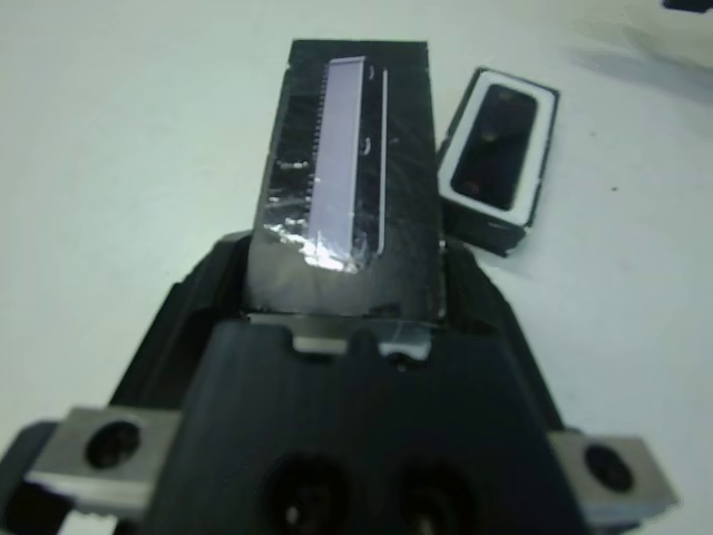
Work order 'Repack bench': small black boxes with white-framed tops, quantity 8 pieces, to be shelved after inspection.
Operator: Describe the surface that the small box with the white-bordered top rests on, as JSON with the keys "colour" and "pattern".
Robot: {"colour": "white", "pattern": "plain"}
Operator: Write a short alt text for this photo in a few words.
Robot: Robot gripper holding a black box
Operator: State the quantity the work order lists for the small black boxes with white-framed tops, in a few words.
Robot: 8 pieces
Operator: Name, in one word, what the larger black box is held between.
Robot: jaws
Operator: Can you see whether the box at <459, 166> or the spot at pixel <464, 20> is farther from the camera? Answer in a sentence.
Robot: The farther one is the spot at pixel <464, 20>.
